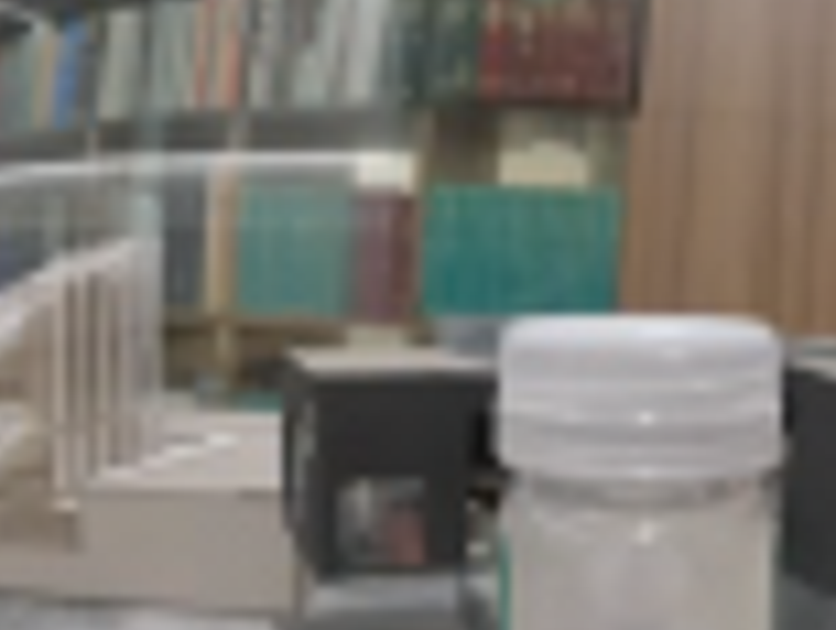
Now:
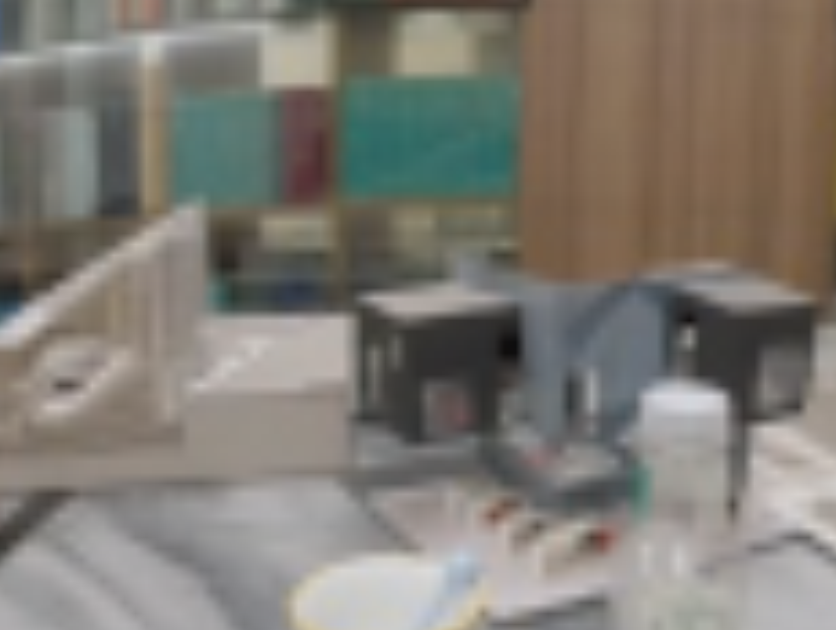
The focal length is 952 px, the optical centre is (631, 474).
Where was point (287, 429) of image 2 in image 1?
[216, 545]
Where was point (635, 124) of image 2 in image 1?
[748, 253]
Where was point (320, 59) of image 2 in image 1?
[408, 161]
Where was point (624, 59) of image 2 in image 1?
[739, 178]
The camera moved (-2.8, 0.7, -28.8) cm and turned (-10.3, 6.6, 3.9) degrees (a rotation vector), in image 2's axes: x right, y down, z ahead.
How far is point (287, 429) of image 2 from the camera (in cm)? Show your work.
In image 1: (216, 545)
Lens distortion: too large to triangulate
Estimated depth ≈ 84.7 cm
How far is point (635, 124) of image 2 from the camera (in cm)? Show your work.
In image 1: (748, 253)
Lens distortion: too large to triangulate
Estimated depth ≈ 214.5 cm
